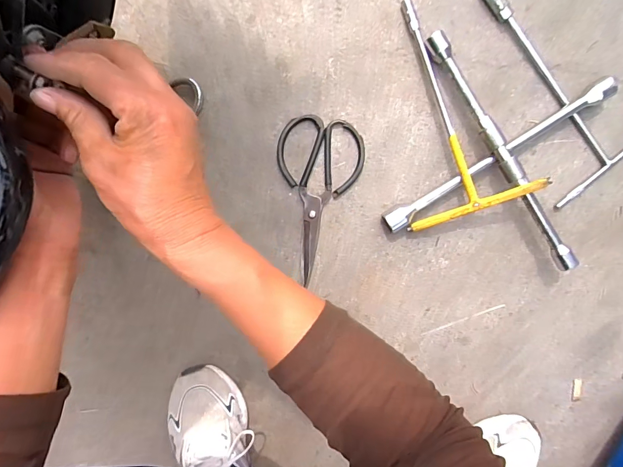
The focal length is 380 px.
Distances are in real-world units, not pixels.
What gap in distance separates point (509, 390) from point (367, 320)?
0.787ft

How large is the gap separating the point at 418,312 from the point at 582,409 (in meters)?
0.297

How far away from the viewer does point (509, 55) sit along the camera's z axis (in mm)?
489

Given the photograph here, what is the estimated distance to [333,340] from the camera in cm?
25.3

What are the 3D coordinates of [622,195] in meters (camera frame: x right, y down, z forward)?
(0.426, -0.052, 0.499)

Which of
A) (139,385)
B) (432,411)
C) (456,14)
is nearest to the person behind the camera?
(432,411)

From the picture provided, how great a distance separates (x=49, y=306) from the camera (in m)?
0.268

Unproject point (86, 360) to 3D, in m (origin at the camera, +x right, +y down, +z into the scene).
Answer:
(-0.311, 0.176, 0.536)

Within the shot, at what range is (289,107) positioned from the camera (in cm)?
50.4

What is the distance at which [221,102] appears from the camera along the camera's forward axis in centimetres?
50.4

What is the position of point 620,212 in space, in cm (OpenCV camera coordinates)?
(42.5, -2.8, 50.0)

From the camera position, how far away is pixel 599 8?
1.600 ft

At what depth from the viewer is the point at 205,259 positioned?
0.789 ft

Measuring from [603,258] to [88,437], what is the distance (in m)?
0.777

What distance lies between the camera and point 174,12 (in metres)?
0.491

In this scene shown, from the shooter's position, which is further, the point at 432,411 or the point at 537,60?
the point at 537,60

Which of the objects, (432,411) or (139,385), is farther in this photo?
(139,385)

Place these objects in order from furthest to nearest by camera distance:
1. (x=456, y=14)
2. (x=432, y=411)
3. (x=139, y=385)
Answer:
1. (x=139, y=385)
2. (x=456, y=14)
3. (x=432, y=411)

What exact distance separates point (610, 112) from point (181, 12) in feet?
1.907

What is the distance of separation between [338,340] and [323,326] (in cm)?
1.4

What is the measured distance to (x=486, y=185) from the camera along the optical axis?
1.664ft

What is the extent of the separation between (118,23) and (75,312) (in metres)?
0.382
